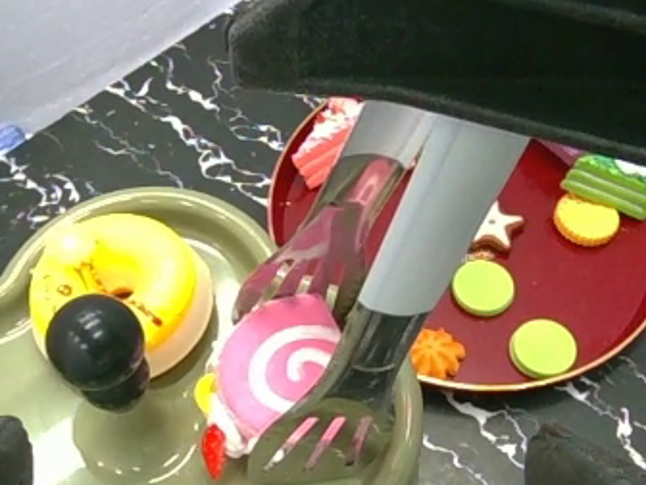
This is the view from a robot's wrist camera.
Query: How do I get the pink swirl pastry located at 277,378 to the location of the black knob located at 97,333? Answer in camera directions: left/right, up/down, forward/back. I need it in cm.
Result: 5 left / 1 up / 1 back
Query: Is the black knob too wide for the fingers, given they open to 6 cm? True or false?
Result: False.
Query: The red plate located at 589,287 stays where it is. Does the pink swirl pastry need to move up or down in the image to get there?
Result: up
